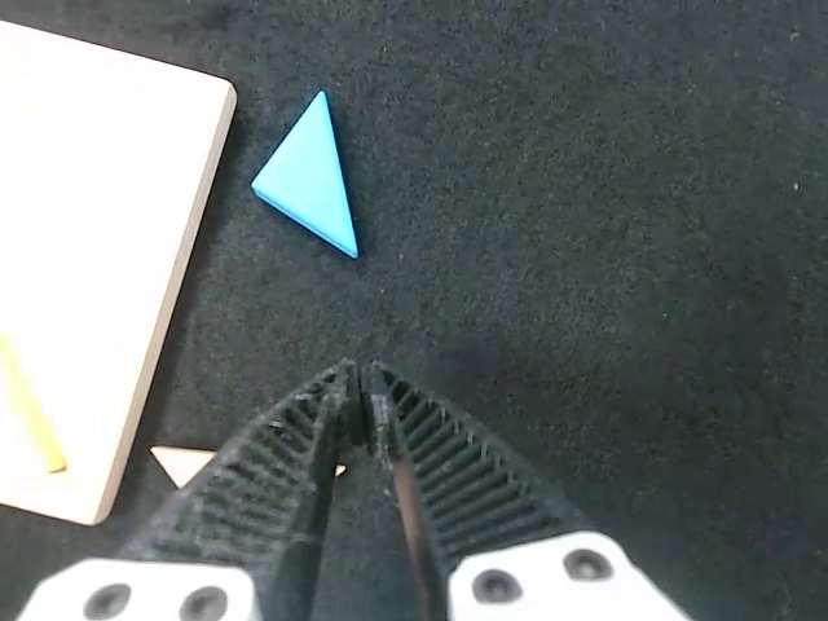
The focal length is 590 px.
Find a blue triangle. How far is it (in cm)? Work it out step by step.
Location: (300, 181)
Opposite edges: (254, 192), (341, 174)
Size in pixels = sqrt((341 - 254)^2 + (192 - 174)^2) = 89 px
True size: about 2.4 cm
Distance = focal length * true size / size in pixels = 590 * 2.4 / 89 = 15.9 cm
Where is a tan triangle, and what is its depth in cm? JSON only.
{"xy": [183, 465], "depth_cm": 14.8}
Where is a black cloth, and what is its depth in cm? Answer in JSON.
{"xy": [588, 181], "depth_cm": 17.3}
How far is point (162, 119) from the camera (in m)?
0.161
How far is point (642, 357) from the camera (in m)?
0.166
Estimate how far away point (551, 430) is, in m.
0.161
